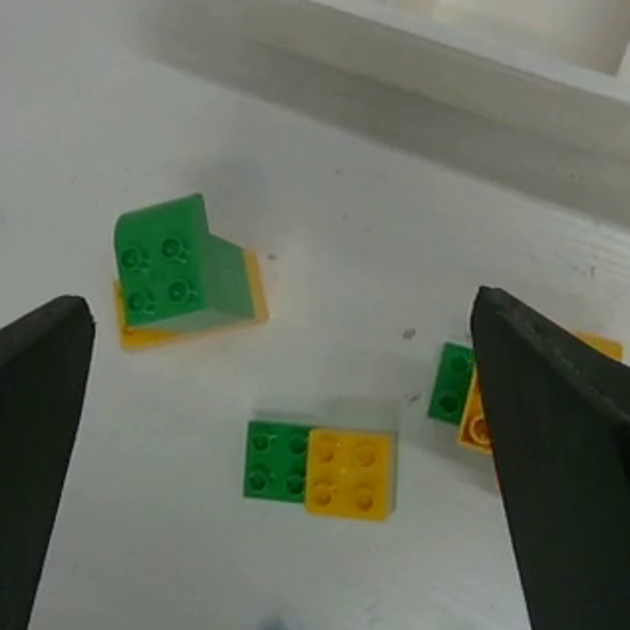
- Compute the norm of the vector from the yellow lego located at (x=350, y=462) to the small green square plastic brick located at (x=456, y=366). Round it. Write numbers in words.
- six centimetres
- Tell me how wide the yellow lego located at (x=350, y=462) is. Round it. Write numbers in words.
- three centimetres
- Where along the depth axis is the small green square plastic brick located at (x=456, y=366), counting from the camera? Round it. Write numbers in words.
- thirty-two centimetres
